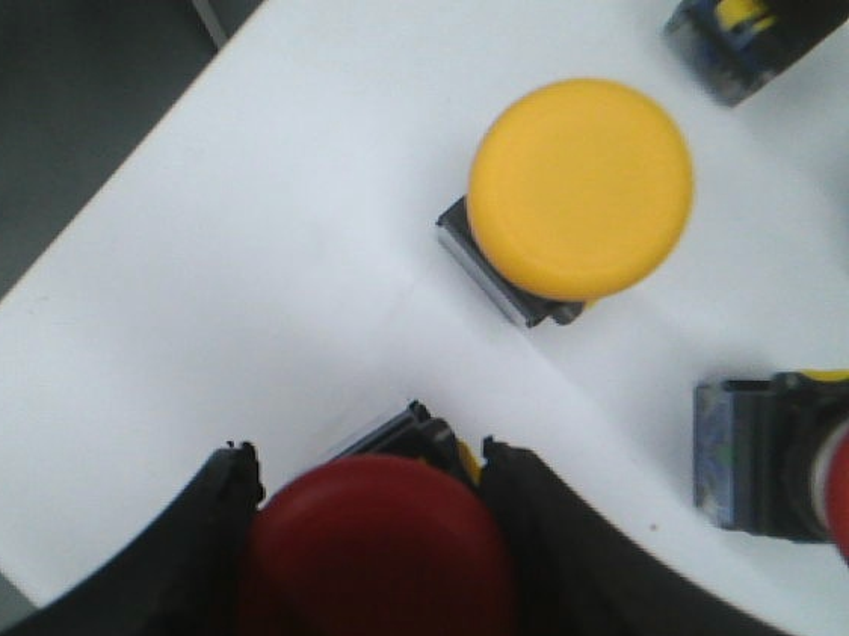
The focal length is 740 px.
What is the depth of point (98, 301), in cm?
21.1
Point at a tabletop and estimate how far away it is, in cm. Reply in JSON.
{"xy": [260, 304], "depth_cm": 20.9}
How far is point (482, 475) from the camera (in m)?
0.111
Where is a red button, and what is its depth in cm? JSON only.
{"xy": [375, 582], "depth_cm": 9.3}
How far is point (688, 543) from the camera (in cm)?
20.2
